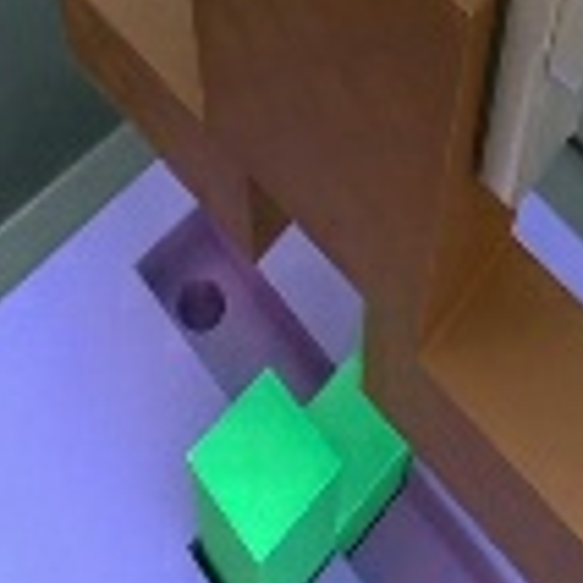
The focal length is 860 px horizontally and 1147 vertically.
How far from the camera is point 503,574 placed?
280 mm

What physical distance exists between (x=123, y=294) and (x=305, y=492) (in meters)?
0.113

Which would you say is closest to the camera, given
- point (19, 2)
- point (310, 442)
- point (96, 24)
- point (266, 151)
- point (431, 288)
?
point (431, 288)

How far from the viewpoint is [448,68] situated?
111mm

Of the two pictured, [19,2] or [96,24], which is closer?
[96,24]

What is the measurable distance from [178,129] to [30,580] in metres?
0.132

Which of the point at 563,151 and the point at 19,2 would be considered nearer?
the point at 19,2

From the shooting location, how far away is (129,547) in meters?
0.280

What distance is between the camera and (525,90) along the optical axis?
0.113 m

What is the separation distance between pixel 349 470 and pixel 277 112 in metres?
0.143

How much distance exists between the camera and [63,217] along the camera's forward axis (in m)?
0.391

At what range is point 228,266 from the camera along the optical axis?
34.5 centimetres

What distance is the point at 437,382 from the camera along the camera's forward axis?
0.163 meters

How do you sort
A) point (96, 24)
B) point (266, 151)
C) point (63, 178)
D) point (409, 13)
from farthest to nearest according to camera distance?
point (63, 178) → point (96, 24) → point (266, 151) → point (409, 13)

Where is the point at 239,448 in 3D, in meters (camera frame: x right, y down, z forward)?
(-0.014, 0.031, 0.235)

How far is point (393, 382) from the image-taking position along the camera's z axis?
17.9 cm

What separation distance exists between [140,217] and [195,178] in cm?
12.1

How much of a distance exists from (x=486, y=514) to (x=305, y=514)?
2.67 inches

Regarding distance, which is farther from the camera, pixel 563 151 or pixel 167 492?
pixel 563 151

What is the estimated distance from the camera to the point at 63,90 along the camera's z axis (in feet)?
1.261

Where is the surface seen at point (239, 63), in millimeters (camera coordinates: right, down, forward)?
(-10, -32, 158)

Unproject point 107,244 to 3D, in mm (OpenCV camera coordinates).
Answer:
(-68, -14, 322)

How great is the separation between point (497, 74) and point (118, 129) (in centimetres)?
31.7
